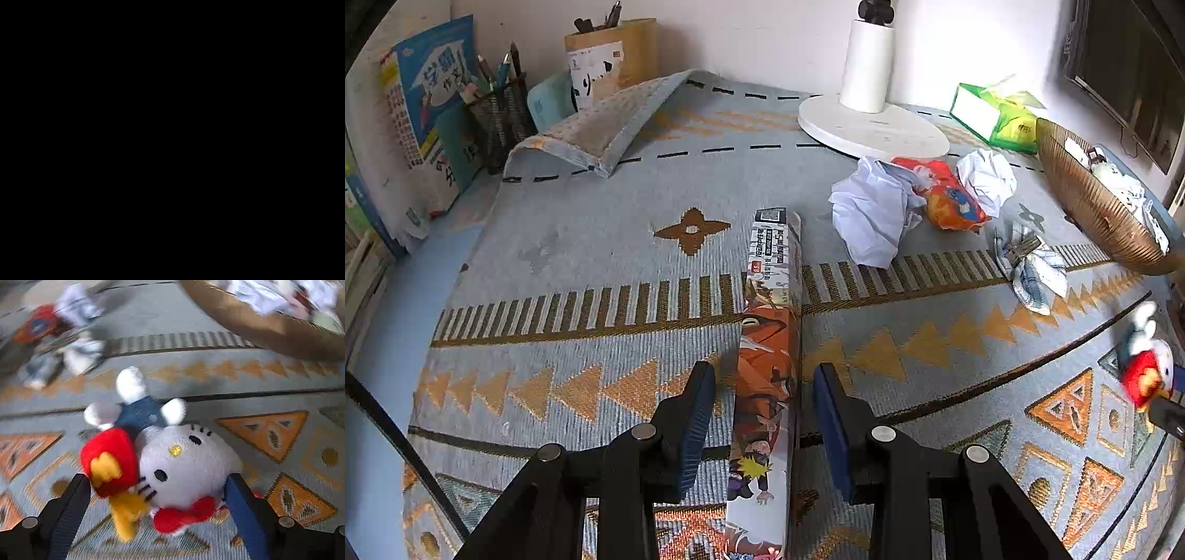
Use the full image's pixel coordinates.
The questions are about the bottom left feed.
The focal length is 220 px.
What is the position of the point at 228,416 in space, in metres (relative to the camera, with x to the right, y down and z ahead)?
(0.042, -0.003, 0.162)

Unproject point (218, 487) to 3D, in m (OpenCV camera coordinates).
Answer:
(0.023, 0.034, 0.106)

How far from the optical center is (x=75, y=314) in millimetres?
212

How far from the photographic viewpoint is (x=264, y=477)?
0.447 feet

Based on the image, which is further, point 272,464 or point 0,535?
point 272,464

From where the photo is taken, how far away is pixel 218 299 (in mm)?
139

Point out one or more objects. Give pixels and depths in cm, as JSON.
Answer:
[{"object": "basket", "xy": [280, 325], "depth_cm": 12.6}, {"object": "plush cat", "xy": [182, 466], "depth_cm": 10.5}]

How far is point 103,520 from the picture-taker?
0.396ft

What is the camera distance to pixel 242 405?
16.8 cm

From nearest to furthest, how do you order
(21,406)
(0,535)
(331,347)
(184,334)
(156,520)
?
(0,535) → (156,520) → (331,347) → (21,406) → (184,334)

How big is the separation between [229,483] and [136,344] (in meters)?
0.158

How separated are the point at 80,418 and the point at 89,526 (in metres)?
0.081

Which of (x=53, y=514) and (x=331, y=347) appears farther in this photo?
(x=331, y=347)

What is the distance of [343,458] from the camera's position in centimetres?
14.1

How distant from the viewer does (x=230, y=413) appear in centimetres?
16.4

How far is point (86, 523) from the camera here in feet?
0.391

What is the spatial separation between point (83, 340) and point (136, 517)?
0.540ft

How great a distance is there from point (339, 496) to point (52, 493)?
8.08 inches
